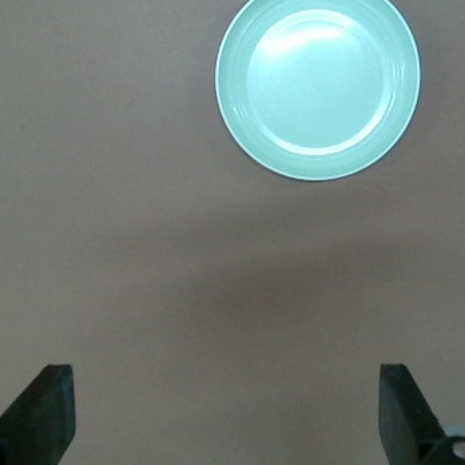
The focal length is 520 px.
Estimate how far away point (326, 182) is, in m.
0.54
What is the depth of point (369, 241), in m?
0.55
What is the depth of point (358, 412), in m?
0.58
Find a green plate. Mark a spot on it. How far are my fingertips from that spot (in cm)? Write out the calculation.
Where the fingertips would meet: pixel (228, 375), depth: about 16.4 cm
Green plate: pixel (317, 74), depth: about 51.8 cm
Forward = object depth - fingertip depth = 51.8 - 16.4 = 35.4 cm
Right of the fingertips: about 6.7 cm
Down from the fingertips: about -16.8 cm
Total distance = sqrt(forward^2 + right^2 + down^2) = sqrt(35.4^2 + 6.7^2 + (-16.8)^2) = 39.8 cm
